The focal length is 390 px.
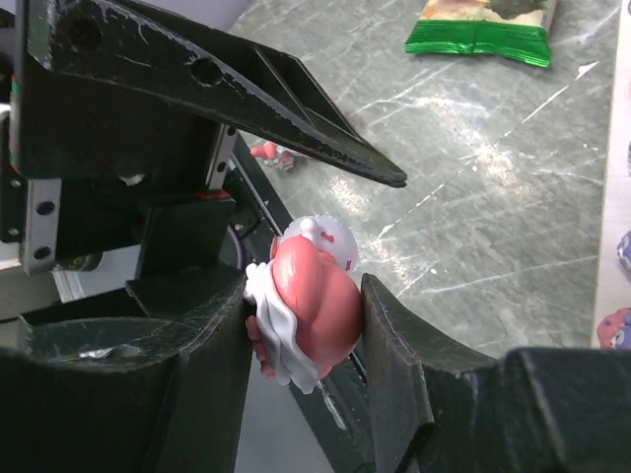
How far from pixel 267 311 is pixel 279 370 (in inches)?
0.79

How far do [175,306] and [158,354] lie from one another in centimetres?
10.7

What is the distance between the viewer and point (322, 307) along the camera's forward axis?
0.120 metres

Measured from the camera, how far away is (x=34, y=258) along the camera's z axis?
0.150 meters

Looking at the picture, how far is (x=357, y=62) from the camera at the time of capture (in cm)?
59.4

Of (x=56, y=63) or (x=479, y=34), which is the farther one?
(x=479, y=34)

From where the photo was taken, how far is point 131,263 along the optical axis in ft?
2.694

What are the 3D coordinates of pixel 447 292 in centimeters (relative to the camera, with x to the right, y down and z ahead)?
(16.1, 7.5, 50.1)

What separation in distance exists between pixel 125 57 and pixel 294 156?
530 mm

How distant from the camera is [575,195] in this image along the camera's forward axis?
0.441m

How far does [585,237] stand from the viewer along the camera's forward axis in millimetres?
433

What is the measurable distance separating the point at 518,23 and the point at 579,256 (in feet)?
0.893

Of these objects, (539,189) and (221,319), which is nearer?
(221,319)

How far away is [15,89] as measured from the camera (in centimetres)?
11.3

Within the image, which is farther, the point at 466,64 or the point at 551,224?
the point at 466,64

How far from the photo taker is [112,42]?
106mm

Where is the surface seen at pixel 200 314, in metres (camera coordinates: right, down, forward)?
(-0.031, 0.021, 0.099)
